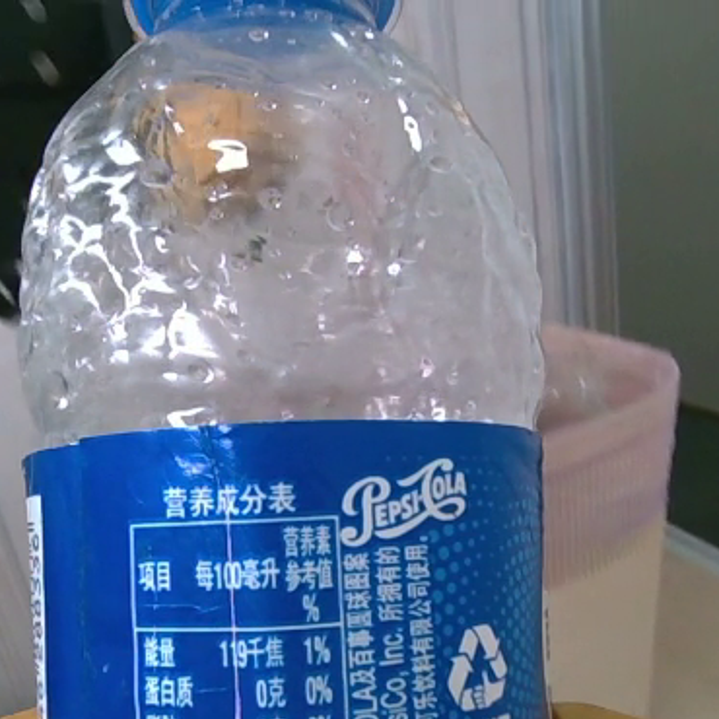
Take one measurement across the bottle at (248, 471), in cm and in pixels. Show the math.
True size ~ 4.8 cm
Endpoints: (27, 485), (539, 454)
Size in the image = sqrt((539 - 27)**2 + (485 - 454)**2) = 513 px
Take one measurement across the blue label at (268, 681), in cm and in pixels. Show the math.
True size ~ 4.4 cm
Endpoints: (48, 690), (543, 670)
Size in the image = sqrt((543 - 48)**2 + (690 - 670)**2) = 495 px
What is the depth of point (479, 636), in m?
0.063
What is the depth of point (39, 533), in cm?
6.9
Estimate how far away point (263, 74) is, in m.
0.073
